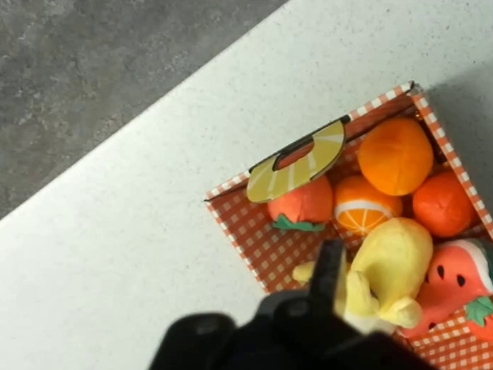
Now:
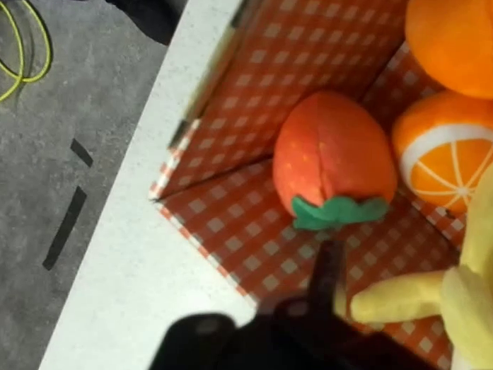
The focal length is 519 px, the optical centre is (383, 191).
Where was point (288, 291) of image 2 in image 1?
[264, 259]
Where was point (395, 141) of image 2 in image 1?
[337, 197]
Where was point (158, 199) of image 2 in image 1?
[208, 200]
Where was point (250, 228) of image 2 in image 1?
[250, 222]
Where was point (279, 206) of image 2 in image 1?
[266, 212]
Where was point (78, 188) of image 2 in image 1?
out of view
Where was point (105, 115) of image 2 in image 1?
out of view
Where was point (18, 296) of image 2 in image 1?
out of view
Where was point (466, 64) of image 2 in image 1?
[383, 181]
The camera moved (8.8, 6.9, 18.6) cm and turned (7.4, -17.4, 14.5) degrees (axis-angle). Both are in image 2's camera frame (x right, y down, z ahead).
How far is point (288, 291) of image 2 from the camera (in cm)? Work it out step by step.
In image 1: (264, 259)
Lens distortion: small
Corrected for the turn = (264, 259) rotated by (-7.4, 17.4, -14.5) degrees = (451, 335)
Parallax in x = 451 - 288 = 163 px
Pixels from centre = 451 - 383 = 68 px
Depth = (focal length * move right - pixels from centre * move ahead) / parallax = (519 * 8.8 - 68 * 18.6) / 163 = (4567.2 - 1264.8) / 163 = 3302.4 / 163 = 20.3 cm
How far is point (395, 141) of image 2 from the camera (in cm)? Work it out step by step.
In image 1: (337, 197)
Lens distortion: small
Corrected for the turn = (337, 197) rotated by (-7.4, 17.4, -14.5) degrees = (507, 256)
Parallax in y = 256 - 141 = 115 px
Pixels from centre = 256 - 191 = 65 px
Depth = (focal length * move down - pixels from centre * move ahead) / parallax = (519 * 6.9 - 65 * 18.6) / 115 = (3581.1 - 1209) / 115 = 2372.1 / 115 = 20.6 cm
